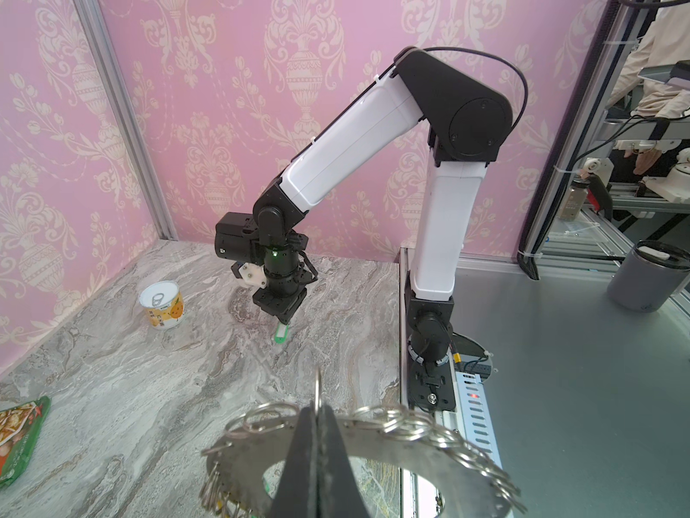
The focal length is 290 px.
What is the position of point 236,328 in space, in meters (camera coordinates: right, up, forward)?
(-0.226, -0.133, 0.581)

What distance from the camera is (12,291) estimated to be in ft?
1.645

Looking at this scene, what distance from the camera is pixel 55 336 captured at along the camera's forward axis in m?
0.547

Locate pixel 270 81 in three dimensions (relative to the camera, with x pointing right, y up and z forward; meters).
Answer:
(-0.168, 0.369, 0.627)

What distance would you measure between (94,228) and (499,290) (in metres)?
0.961

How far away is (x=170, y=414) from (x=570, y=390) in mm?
641

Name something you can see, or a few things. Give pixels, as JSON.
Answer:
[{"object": "keyring", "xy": [400, 448]}]

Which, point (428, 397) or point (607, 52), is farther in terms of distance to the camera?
point (607, 52)

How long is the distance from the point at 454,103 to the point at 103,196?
80.3 cm

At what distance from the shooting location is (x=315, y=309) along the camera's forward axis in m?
0.627

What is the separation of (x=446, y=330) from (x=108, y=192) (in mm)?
824

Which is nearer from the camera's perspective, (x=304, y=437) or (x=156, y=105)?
(x=304, y=437)

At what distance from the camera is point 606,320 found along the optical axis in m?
0.623

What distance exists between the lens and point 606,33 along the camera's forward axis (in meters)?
0.511

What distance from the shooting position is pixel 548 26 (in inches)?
20.82

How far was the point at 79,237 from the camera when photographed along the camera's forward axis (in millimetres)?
617

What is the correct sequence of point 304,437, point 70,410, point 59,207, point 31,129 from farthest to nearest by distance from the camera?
point 59,207, point 31,129, point 70,410, point 304,437

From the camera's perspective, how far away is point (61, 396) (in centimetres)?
45.5
